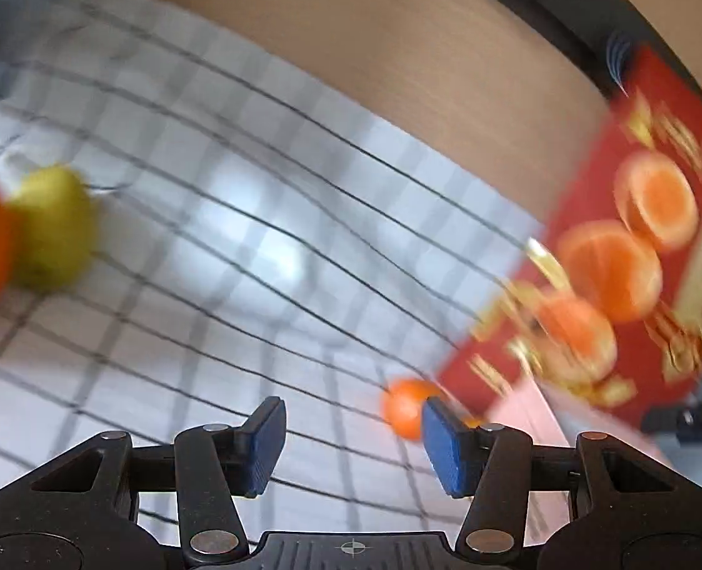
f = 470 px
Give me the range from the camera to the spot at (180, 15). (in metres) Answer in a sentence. From where the picture was taken, the spot at (180, 15) is about 0.291 m away.
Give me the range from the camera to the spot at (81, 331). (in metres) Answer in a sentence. From where the picture was taken, the spot at (81, 331) is about 0.215 m away.
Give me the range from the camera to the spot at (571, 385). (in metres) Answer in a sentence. From where the picture was taken, the spot at (571, 385) is about 0.349 m away.
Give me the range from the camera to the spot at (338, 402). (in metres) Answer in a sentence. From where the picture was taken, the spot at (338, 402) is about 0.295 m away.
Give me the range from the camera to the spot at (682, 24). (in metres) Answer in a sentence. From where the picture was taken, the spot at (682, 24) is about 0.315 m away.
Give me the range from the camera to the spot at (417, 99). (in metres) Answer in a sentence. From where the picture was taken, the spot at (417, 99) is about 0.349 m away.
